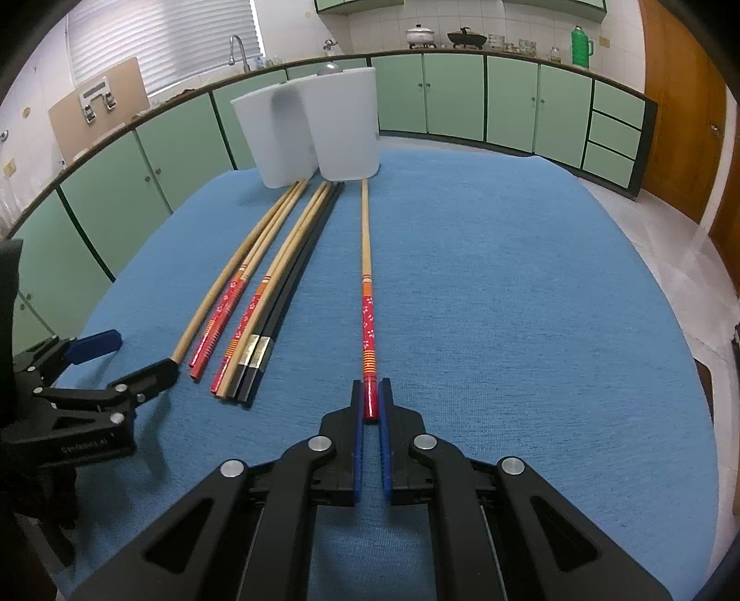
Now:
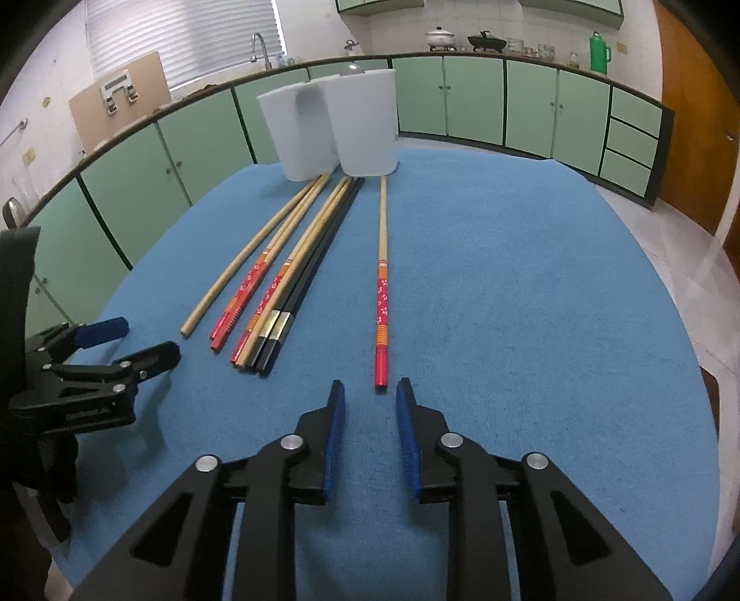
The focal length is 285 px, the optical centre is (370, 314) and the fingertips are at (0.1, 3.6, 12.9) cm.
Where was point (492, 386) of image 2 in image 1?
[488, 410]
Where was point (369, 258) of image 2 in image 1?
[352, 272]
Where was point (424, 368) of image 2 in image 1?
[416, 393]
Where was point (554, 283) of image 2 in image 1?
[549, 292]
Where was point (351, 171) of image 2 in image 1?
[330, 176]
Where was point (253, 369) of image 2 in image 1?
[235, 400]
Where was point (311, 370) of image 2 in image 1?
[296, 400]
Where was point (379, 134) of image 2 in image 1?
[360, 135]
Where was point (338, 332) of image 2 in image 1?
[322, 357]
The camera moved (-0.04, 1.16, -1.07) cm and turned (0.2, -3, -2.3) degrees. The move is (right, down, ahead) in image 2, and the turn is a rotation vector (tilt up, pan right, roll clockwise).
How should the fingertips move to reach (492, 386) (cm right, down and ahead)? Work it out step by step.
Same point in image 1: (488, 410)
Lens distortion: too large to triangulate
Estimated depth ≈ 12.2 cm
Right of the camera ≈ 5.7 cm
Down from the camera ≈ 3.4 cm
Offset = (right, down, depth) - fingertips = (5.7, 3.4, 12.2) - (0.1, 3.6, 12.9) = (5.6, -0.2, -0.7) cm
Is that point where the fingertips would close? no
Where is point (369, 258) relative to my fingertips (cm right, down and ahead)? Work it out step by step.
Same point in image 1: (352, 272)
Lens distortion: small
With the camera's turn undone = (352, 272) rotated by (-0.2, 3, 2.3) degrees = (369, 273)
Shift in y = 273 - 258 = 15 px
Pixels from centre = 273 - 314 = -41 px
Depth = (focal length × move down - pixels from centre × move ahead) / shift = (285 × 1.16 - (-41) × (-1.07)) / 15 = (330.6 - 43.87) / 15 = 286.73 / 15 = 19.1 cm
Right of the camera = (x - centre x) × depth / focal length = (369 - 370) × 19.1 / 285 = -0.1 cm
Down from the camera = (y - centre y) × depth / focal length = (258 - 314) × 19.1 / 285 = -3.8 cm
Offset = (right, down, depth) - fingertips = (-0.1, -3.8, 19.1) - (0.1, 3.6, 12.9) = (-0.2, -7.4, 6.2) cm
Is that point where the fingertips would close? no
